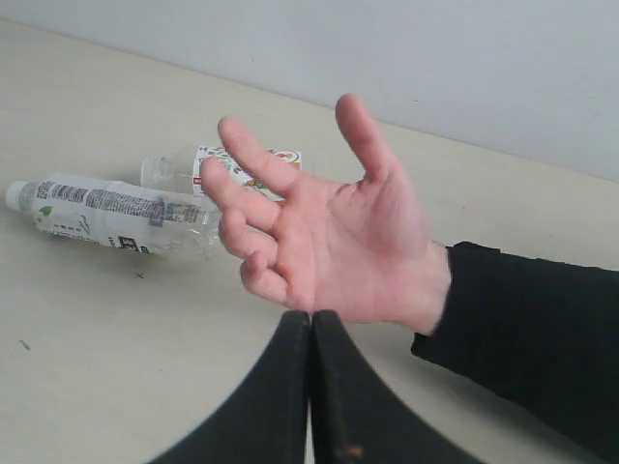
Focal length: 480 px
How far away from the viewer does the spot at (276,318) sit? About 43.2 cm from the camera.
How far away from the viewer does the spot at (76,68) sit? About 72.6 cm from the camera.
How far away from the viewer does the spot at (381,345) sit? About 41.8 cm from the camera.
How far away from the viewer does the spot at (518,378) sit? About 28.6 cm from the camera.
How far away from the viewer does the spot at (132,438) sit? About 34.9 cm from the camera.
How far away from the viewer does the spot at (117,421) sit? About 35.6 cm from the camera.
